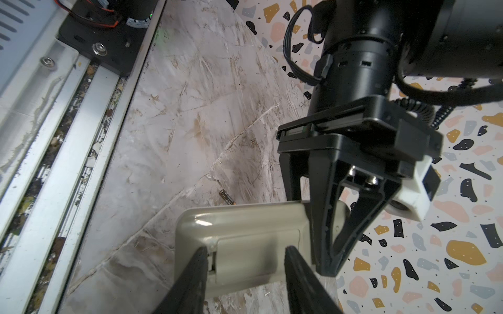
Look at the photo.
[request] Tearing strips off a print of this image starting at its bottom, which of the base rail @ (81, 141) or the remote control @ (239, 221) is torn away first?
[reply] the remote control
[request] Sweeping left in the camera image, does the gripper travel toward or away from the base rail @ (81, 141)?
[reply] toward
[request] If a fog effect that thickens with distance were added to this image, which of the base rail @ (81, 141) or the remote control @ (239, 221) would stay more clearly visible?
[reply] the remote control
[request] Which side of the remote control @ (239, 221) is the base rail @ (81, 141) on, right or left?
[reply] left
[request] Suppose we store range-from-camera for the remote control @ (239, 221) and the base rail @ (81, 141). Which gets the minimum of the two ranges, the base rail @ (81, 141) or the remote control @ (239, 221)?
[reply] the remote control
